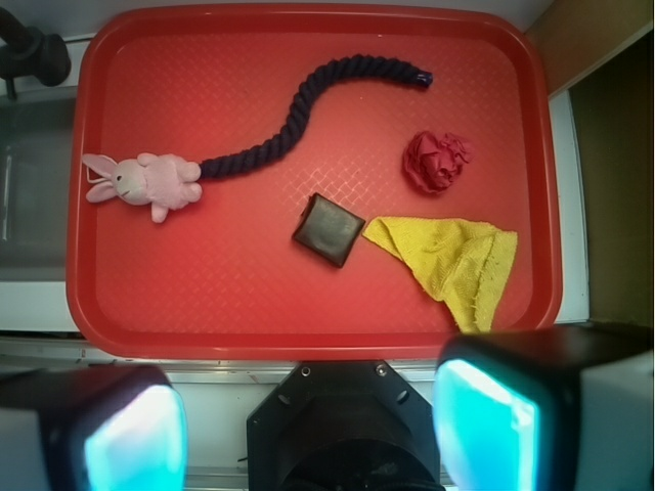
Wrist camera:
please estimate depth for the spot at pixel (638, 299)
Answer in millimeters.

236 mm

How far does the spot at pixel (465, 280) lie from the point of view of this shot? Answer in millimeters.

253 mm

depth of the spot at pixel (271, 356)
Answer in millimeters.

251 mm

depth of the spot at pixel (194, 104)
Answer in millimeters.

277 mm

Camera-to-spot at pixel (496, 159) range? Answer in millimeters.

274 mm

